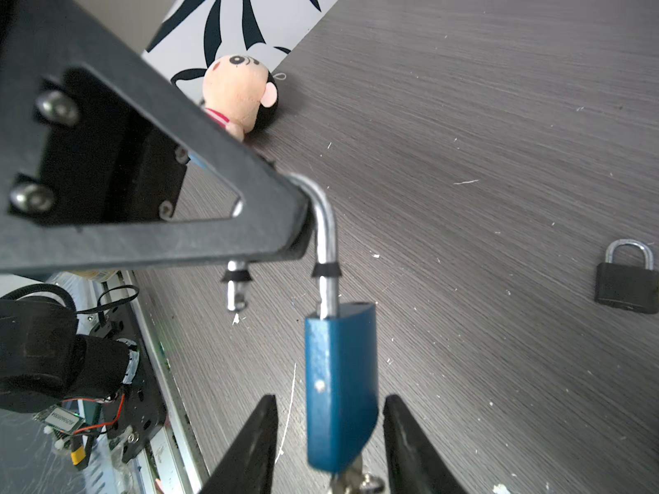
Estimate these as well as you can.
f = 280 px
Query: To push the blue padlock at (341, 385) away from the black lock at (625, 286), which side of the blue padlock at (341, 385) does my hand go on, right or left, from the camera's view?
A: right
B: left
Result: A
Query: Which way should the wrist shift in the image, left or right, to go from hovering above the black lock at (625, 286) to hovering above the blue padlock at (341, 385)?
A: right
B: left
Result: B
